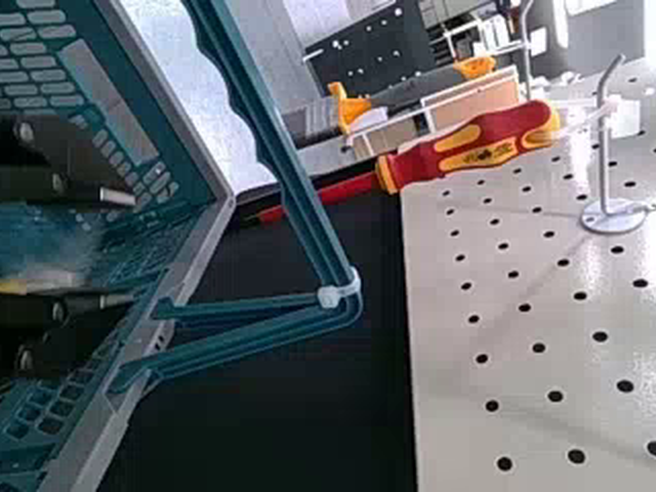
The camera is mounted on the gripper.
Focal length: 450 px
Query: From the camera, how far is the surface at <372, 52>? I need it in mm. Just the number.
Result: 3547
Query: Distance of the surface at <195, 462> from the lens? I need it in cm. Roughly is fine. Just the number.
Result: 28
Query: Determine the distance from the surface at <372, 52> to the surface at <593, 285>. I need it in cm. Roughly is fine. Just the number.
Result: 366
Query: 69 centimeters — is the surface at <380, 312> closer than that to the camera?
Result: Yes
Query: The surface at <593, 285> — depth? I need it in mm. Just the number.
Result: 247
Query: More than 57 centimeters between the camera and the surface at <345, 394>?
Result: No
